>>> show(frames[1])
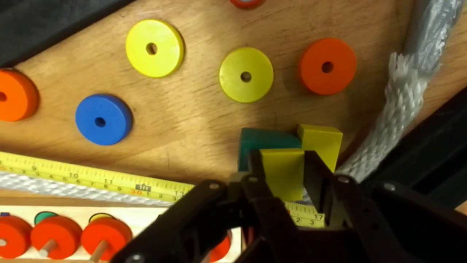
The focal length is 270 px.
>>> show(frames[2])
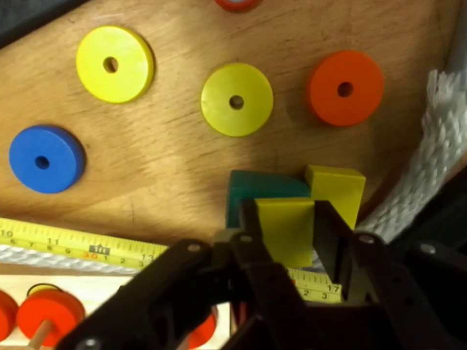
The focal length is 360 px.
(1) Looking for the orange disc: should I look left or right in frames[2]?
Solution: right
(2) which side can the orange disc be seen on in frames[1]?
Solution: right
